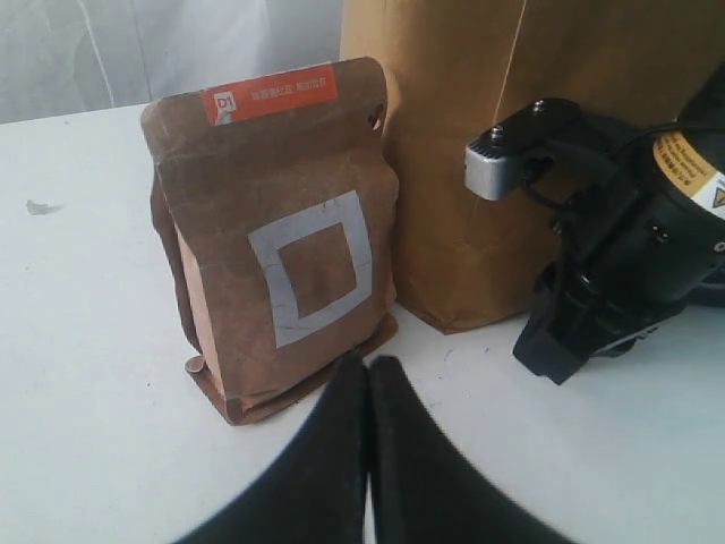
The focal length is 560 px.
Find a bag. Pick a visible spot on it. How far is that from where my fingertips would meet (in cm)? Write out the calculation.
Where the fingertips would meet: at (368, 395), depth ≈ 12.0 cm
Bag: at (275, 192), depth ≈ 24.8 cm
Forward = object depth − fingertip depth = 24.8 − 12.0 = 12.8 cm
Right of the fingertips ≈ -4.0 cm
Down from the fingertips ≈ -5.6 cm
Distance = √(forward² + right² + down²) = √(12.8² + (-4.0)² + (-5.6)²) = 14.5 cm
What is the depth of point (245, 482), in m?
0.262
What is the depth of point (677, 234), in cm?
22.1
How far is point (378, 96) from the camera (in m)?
0.276
